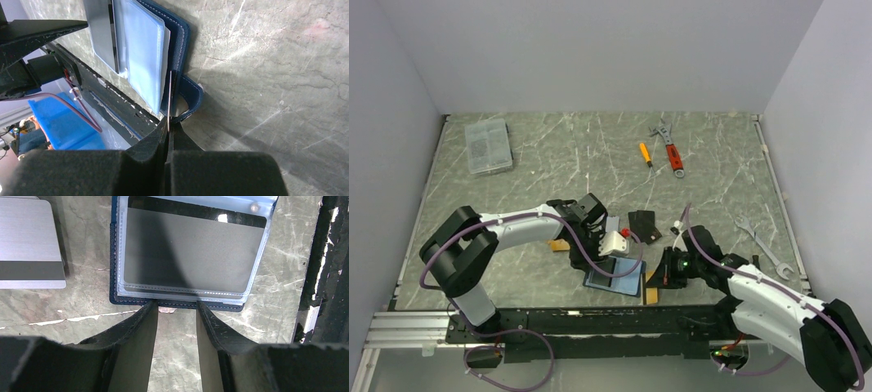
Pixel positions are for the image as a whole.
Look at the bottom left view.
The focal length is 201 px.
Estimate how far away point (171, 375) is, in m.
0.19
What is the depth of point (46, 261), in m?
0.12
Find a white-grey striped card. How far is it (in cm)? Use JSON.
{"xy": [23, 244], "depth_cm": 11.6}
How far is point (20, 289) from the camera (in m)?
0.14
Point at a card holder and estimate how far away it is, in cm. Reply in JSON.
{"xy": [193, 239], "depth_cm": 12.3}
